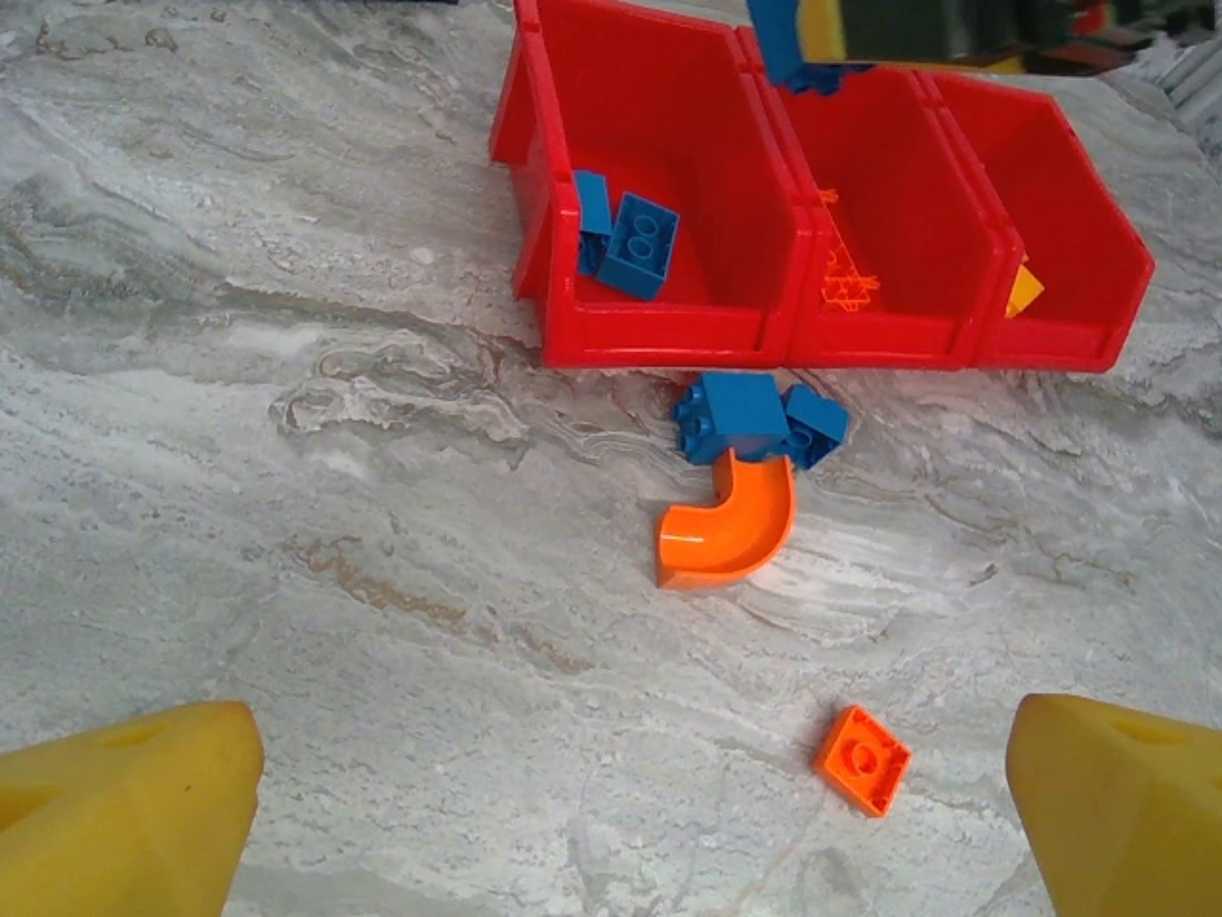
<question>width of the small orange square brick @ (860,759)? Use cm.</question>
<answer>3.7 centimetres</answer>
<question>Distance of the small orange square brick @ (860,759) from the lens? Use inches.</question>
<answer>12.1 inches</answer>
